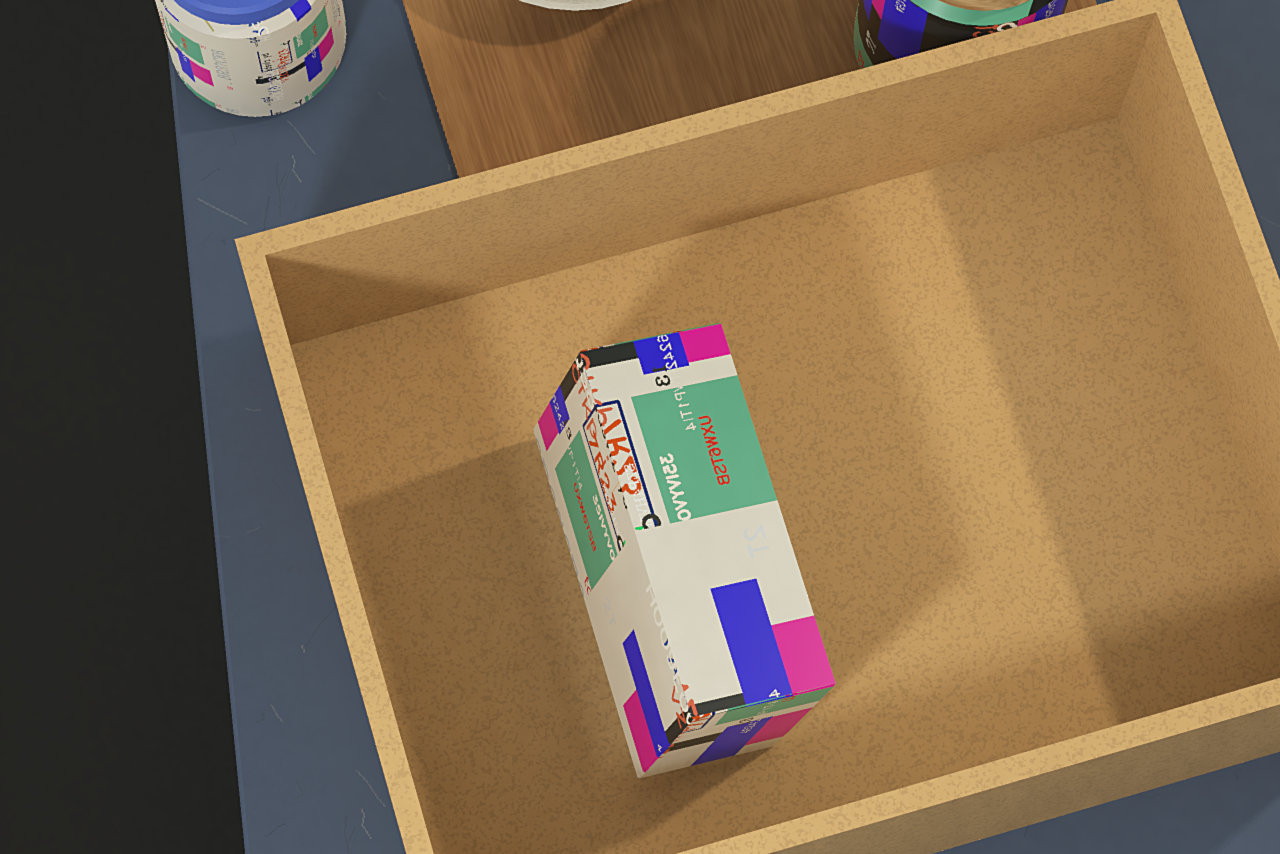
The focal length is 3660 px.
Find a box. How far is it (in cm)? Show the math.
Position in the image: (681, 550)
Endpoints: (620, 343), (743, 752)
Size in the image = sqrt((743 - 620)^2 + (752 - 343)^2) = 427 px
True size ≈ 17.9 cm
Depth = focal length * true size / size in the image = 3660 * 17.9 / 427 = 153.4 cm
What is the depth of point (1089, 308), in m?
1.596
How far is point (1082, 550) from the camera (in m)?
1.564
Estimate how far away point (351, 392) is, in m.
1.581
